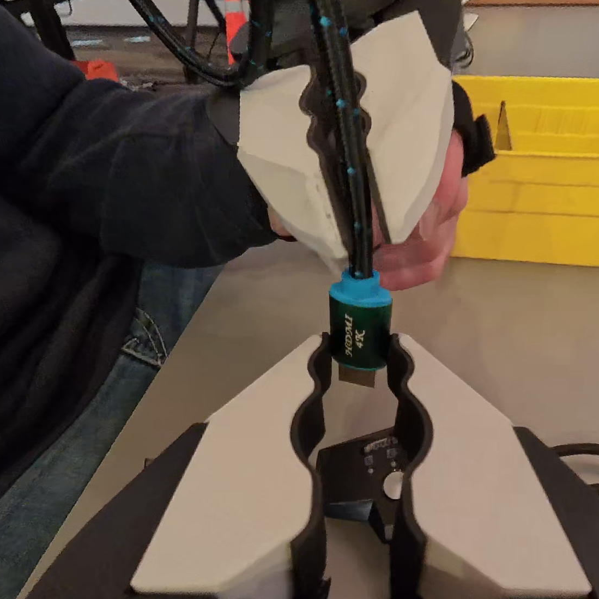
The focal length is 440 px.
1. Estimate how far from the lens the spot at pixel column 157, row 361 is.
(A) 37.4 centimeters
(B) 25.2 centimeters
A
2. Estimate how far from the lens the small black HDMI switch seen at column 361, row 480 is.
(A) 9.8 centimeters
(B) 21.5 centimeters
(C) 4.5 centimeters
B
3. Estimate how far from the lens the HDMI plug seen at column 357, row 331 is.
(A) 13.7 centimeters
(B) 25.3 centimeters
A
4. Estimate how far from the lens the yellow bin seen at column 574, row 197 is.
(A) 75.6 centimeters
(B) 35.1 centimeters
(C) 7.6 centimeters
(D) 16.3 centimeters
B
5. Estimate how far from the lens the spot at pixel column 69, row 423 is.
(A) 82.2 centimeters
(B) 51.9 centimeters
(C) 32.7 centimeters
C
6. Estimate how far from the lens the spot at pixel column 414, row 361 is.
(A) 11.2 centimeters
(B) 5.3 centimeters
A
